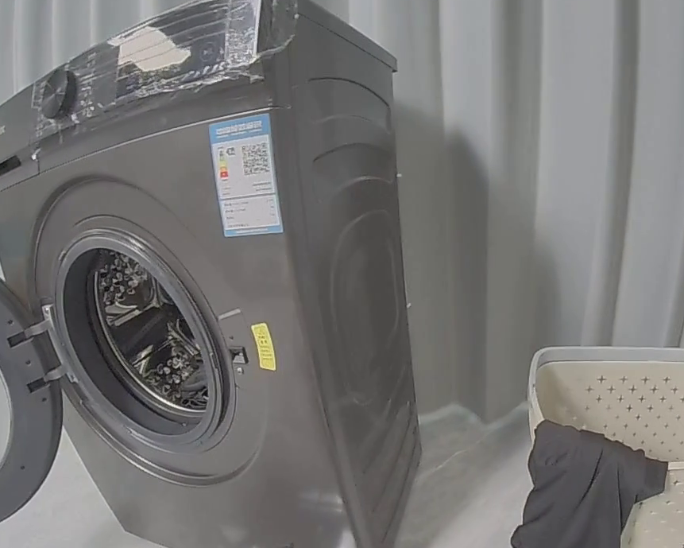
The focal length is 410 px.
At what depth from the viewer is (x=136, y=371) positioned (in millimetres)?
713

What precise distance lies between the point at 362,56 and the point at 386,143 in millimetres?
153

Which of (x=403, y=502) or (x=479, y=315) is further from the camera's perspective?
(x=479, y=315)

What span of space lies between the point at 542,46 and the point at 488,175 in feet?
1.039

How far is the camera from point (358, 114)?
0.557m

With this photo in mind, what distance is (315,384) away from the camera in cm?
45.3

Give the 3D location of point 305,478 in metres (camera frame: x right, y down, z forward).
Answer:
(-0.058, 0.259, 0.506)

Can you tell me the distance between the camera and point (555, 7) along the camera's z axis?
28.25 inches

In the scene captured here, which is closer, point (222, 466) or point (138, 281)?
point (222, 466)

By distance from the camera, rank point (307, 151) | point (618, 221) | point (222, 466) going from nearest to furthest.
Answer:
point (307, 151) → point (222, 466) → point (618, 221)

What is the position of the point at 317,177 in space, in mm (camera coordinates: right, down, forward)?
(-28, -103, 455)

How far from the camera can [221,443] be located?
55.7cm

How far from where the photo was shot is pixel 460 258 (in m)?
0.909

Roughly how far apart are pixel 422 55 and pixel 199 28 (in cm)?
57.3

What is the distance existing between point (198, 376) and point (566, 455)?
22.61 inches

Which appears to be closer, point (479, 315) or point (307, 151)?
point (307, 151)

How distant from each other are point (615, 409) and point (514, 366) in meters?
0.354

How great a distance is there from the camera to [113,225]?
516 mm

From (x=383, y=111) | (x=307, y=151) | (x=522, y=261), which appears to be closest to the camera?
(x=307, y=151)

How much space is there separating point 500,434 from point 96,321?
0.897 m

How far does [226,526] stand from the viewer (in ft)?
2.030

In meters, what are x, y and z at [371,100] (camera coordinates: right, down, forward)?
(0.033, -0.255, 0.603)

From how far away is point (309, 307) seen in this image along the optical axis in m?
0.436
